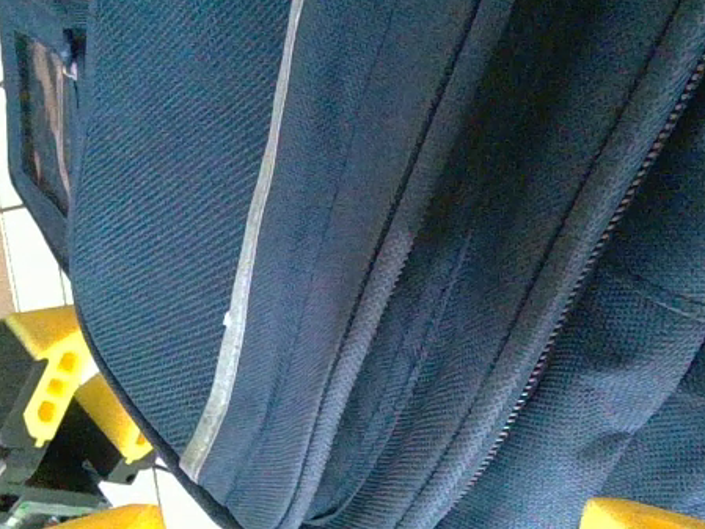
- camera proximity pixel x=696, y=46 vs pixel x=79, y=393: pixel x=696, y=46
- camera proximity pixel x=190, y=410 vs pixel x=471, y=123: pixel x=471, y=123
- camera proximity pixel x=182, y=404 vs pixel x=690, y=256: pixel x=690, y=256
- pixel x=696, y=46 to pixel x=182, y=404 straight line: 168 millimeters
- pixel x=230, y=233 camera range: 168 millimeters
